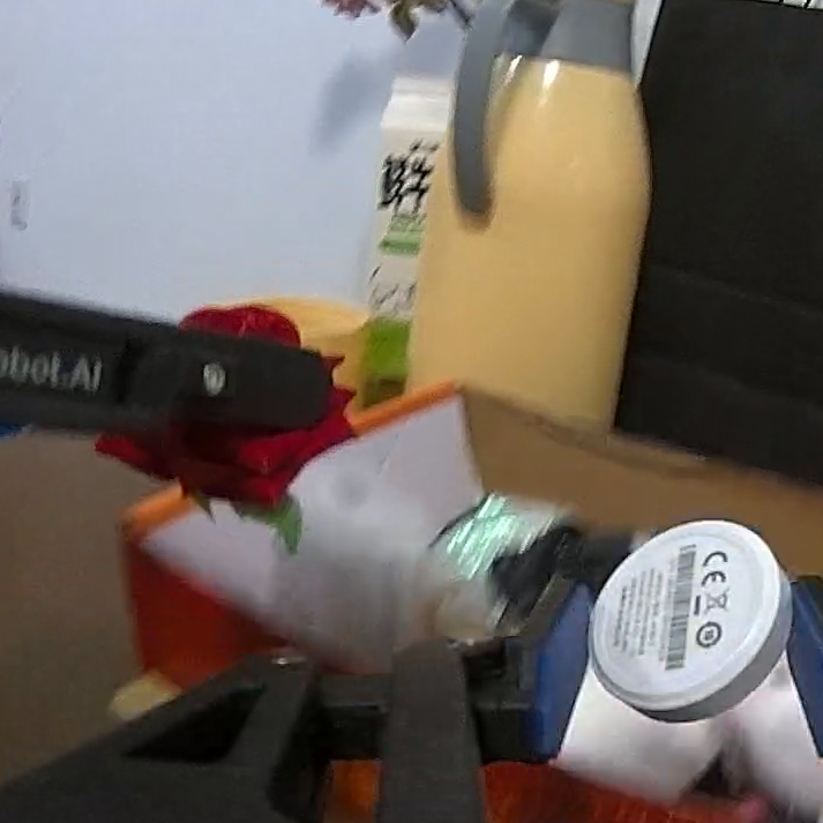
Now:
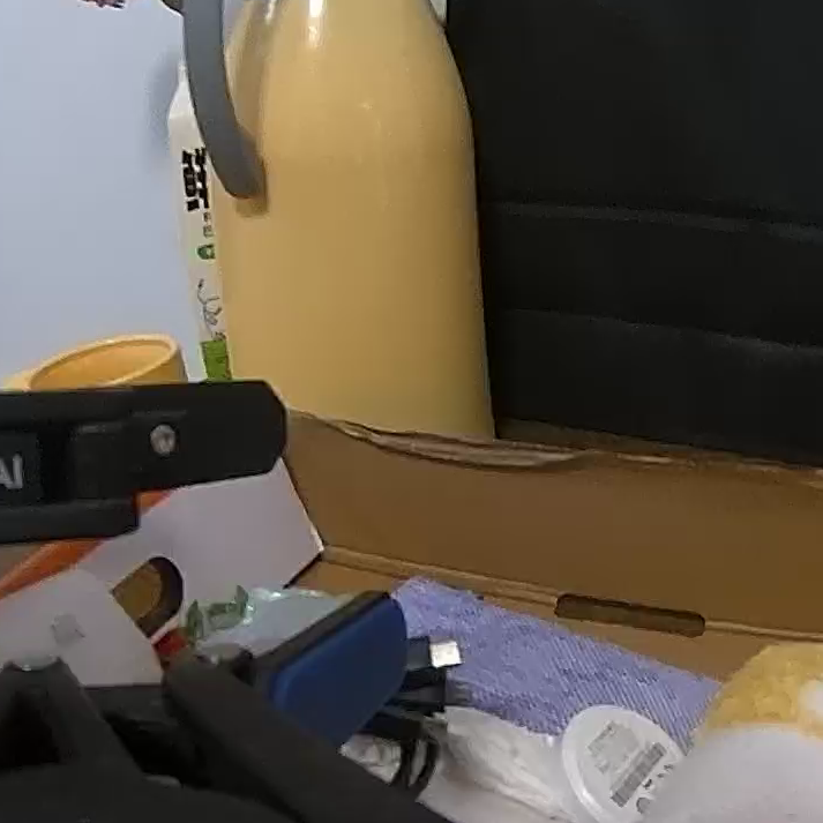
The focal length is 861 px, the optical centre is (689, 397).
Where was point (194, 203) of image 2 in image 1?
[388, 202]
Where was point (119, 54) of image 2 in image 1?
[309, 48]
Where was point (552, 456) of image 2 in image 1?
[686, 464]
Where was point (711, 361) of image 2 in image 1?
[797, 426]
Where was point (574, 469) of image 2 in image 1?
[703, 474]
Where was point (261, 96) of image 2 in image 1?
[500, 139]
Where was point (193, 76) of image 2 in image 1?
[459, 114]
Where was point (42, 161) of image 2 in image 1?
[201, 120]
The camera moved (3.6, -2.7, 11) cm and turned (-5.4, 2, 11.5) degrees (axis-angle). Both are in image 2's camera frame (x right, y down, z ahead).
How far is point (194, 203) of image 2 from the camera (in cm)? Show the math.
Same point in image 1: (388, 202)
Lens distortion: too large to triangulate
Depth ≈ 46.5 cm
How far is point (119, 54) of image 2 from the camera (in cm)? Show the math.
Same point in image 1: (309, 48)
Lens distortion: too large to triangulate
Depth ≈ 68.3 cm
